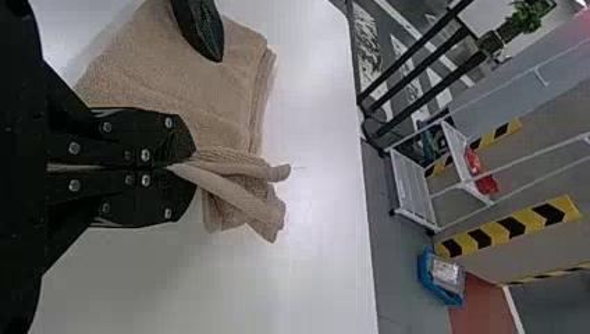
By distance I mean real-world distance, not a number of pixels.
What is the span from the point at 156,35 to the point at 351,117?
334 mm

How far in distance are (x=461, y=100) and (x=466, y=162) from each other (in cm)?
78.3

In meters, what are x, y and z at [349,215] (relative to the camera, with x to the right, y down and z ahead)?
(0.068, 0.066, 0.407)

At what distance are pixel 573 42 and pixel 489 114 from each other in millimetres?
586

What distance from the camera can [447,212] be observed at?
205.3cm

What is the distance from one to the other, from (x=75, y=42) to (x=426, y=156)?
2508 mm

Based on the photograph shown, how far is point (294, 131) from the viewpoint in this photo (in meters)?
0.43

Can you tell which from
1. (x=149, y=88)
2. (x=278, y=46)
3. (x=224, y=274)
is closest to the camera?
(x=224, y=274)

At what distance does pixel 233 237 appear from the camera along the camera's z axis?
0.943ft

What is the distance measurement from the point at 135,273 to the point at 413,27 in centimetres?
616.7

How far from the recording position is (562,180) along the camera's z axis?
1.57 m

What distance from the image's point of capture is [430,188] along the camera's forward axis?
226.7 cm

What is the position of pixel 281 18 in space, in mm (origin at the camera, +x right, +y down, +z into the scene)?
(-35, -289, 592)

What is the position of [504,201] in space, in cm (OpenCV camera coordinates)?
(120.3, 20.8, 176.0)

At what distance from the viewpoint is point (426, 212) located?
206.1 cm

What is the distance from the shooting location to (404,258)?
1.80m

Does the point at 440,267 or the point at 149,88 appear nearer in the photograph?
the point at 149,88

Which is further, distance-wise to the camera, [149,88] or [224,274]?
[149,88]

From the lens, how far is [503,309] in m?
2.22

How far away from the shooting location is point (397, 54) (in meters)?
3.91

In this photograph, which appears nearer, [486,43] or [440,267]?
[440,267]

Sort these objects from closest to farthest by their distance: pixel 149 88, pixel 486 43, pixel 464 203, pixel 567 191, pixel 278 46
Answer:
pixel 149 88, pixel 278 46, pixel 567 191, pixel 464 203, pixel 486 43

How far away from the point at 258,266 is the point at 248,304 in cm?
3.5
